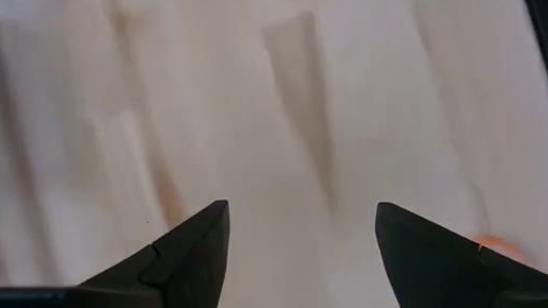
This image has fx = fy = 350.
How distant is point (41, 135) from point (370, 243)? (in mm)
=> Approximately 229 millimetres
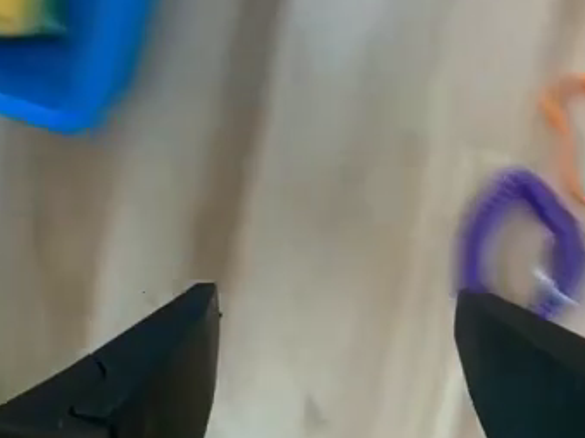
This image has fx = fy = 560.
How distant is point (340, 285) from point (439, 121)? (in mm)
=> Approximately 65 millimetres
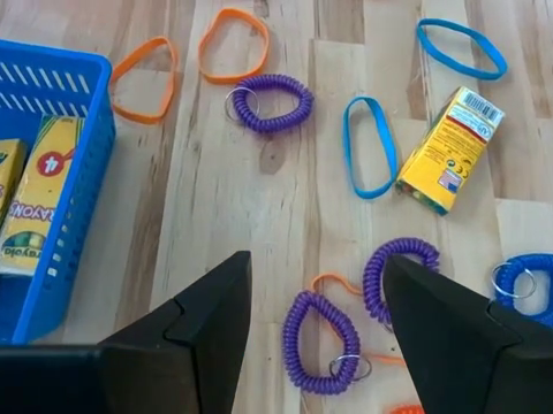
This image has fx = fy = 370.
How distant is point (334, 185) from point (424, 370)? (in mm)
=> Approximately 172 millimetres
